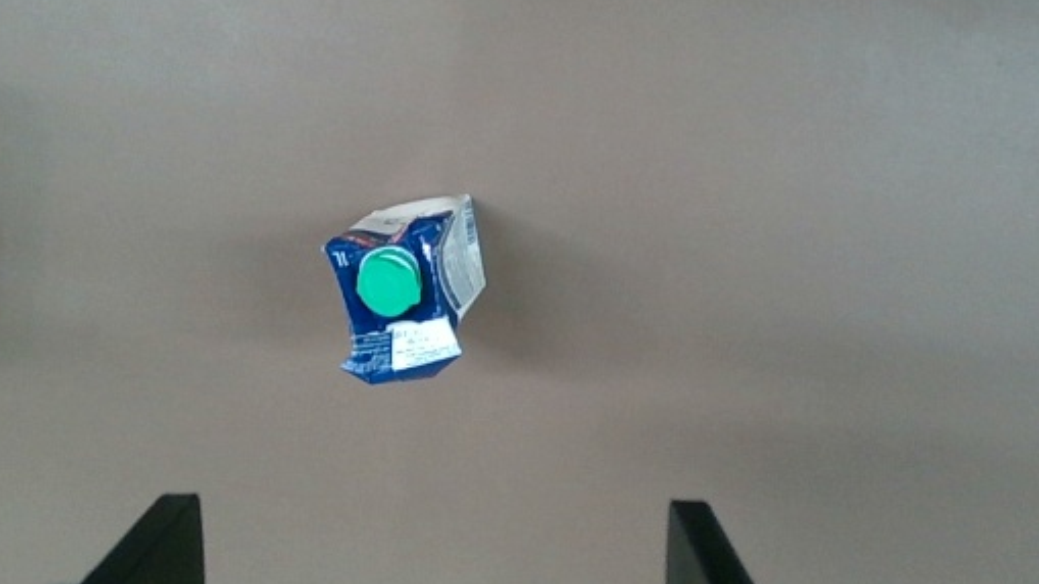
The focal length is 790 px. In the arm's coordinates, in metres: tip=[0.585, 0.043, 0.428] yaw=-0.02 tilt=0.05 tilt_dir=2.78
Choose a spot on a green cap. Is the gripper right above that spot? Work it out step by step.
Green cap: pixel (388, 284)
Spot straight below the gripper: (503, 256)
Gap right in the image ~ -0.054 m
Gap up in the image ~ 0.009 m (as if seen from straight overhead; perspective puts the point's pixel below the landing spot)
Image right, in the arm's axes = (cos(yaw), sin(yaw)) = (cos(-0.02), sin(-0.02)) = (1.000, -0.020)
Image up, in the arm's axes = (-sin(yaw), cos(yaw)) = (0.020, 1.000)
Move = gap right * image right + gap up * image up = -0.054 * (1.000, -0.020) + 0.009 * (0.020, 1.000) = (-0.054, 0.010) m
Target = tip + move = (0.585, 0.043) + (-0.054, 0.010) = (0.531, 0.053) m
Distance to move = sqrt((-0.054)**2 + 0.010**2) = 0.055 m
Lined up (within 0.02 m)? 0.055 >= 0.02, so no
